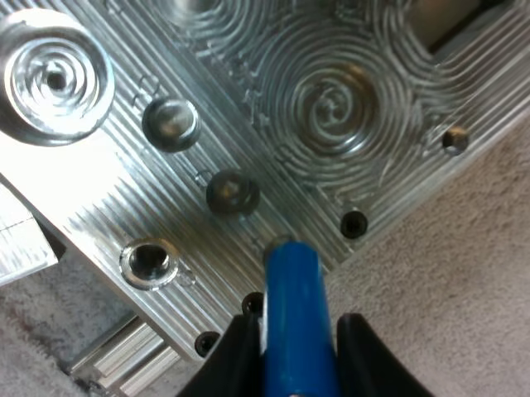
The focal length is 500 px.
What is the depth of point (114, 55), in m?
0.16
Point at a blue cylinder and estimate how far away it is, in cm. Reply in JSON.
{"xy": [301, 365], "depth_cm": 9.5}
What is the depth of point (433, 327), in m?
0.27
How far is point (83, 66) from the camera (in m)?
0.16
